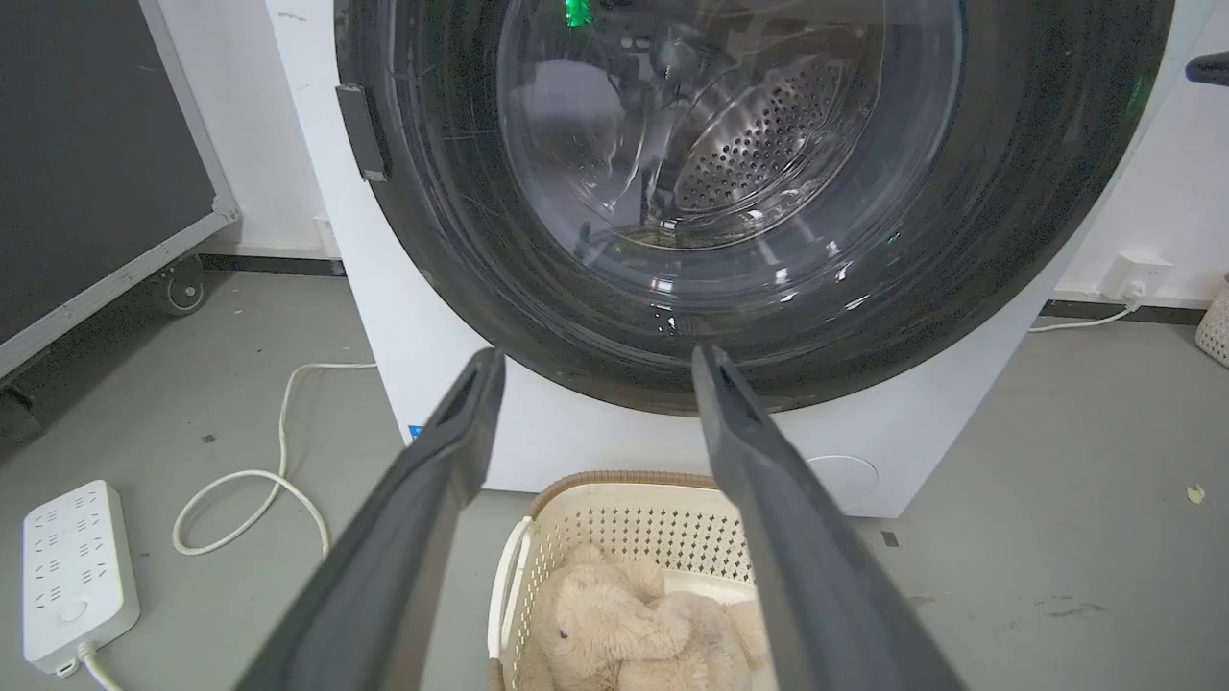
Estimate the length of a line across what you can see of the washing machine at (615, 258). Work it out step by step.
True span ≈ 58.9 cm
Opposite edges: (343, 258), (1069, 258)
Span in pixels = 1069 - 343 = 726 px
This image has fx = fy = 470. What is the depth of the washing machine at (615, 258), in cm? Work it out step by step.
Distance = focal length × true span / span in pixels = 470 × 58.9 / 726 = 38.1 cm
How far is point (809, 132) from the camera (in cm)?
35.3
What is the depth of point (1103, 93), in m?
0.252
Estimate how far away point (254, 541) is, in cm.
56.5
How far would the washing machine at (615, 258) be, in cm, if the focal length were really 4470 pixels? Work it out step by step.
Distance = focal length × true span / span in pixels = 4470 × 58.9 / 726 = 362.6 cm
